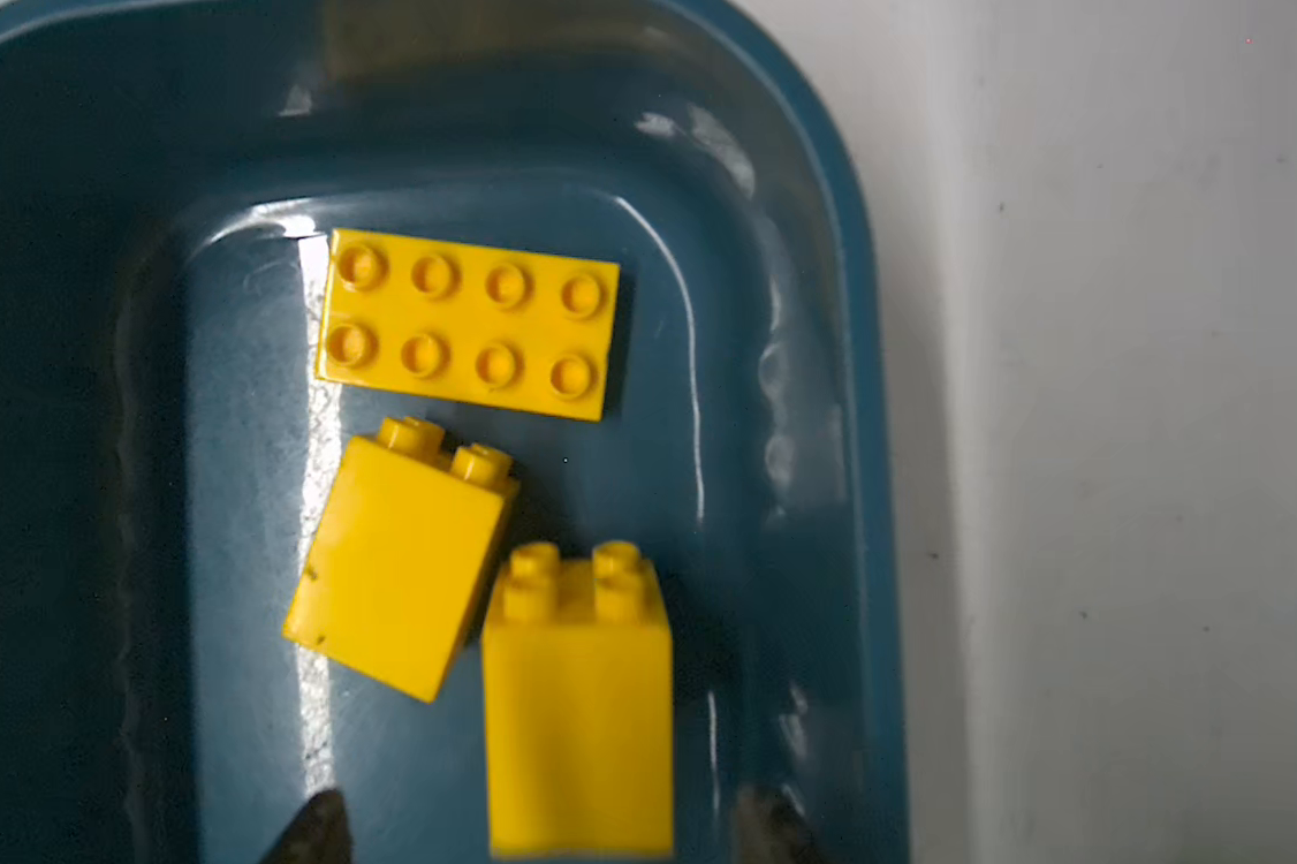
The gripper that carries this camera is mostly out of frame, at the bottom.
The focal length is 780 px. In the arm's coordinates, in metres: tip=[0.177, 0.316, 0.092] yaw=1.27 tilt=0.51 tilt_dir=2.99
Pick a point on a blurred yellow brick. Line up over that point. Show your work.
Blurred yellow brick: at (576, 697)
Spot straight below the gripper: (544, 713)
Offset right in the picture ≈ 0.006 m
Offset up in the picture ≈ 0.002 m
Picture right, in the arm's axes = (cos(yaw), sin(yaw)) = (cos(1.27), sin(1.27)) = (0.296, 0.955)
Picture up, in the arm's axes = (-sin(yaw), cos(yaw)) = (-0.955, 0.296)
Move = offset right × picture right + offset up × picture up = 0.006 × (0.296, 0.955) + 0.002 × (-0.955, 0.296) = (0.000, 0.006) m
New position = tip + move = (0.177, 0.316) + (0.000, 0.006) = (0.177, 0.322) m
Length of the move = √(0.000² + 0.006²) = 0.006 m
Lined up already (within 0.02 m)? 0.006 < 0.02, so yes
